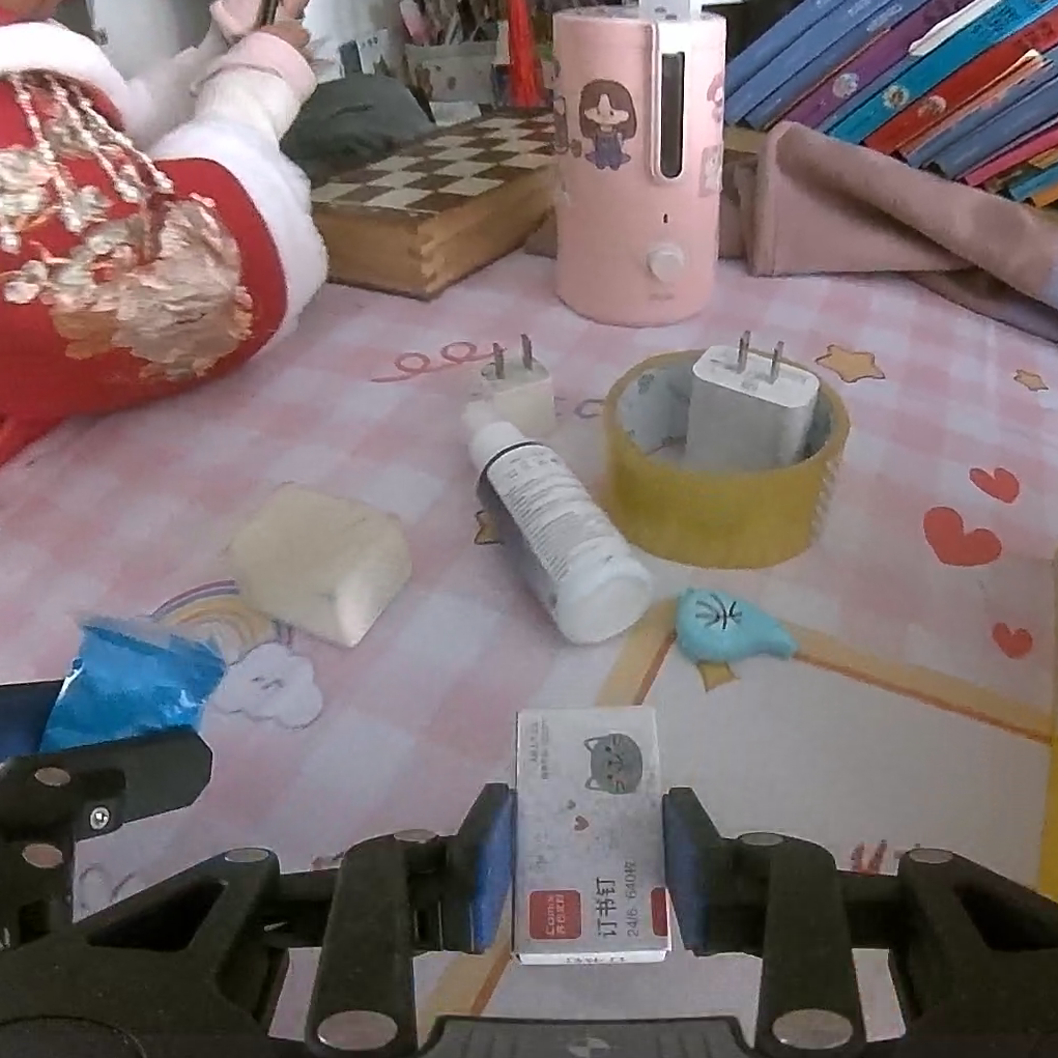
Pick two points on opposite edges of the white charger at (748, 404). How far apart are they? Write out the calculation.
True size ≈ 4.5 cm
Endpoints: (689, 397), (814, 413)
Apparent size = √((814 - 689)² + (413 - 397)²) = 126 px
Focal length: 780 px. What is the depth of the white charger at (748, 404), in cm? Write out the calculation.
Depth = focal length × true size / apparent size = 780 × 4.5 / 126 = 27.9 cm
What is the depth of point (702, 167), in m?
0.319
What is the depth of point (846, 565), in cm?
27.2
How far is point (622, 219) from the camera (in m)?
0.336
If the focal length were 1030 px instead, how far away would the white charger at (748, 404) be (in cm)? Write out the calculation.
Depth = focal length × true size / apparent size = 1030 × 4.5 / 126 = 36.8 cm
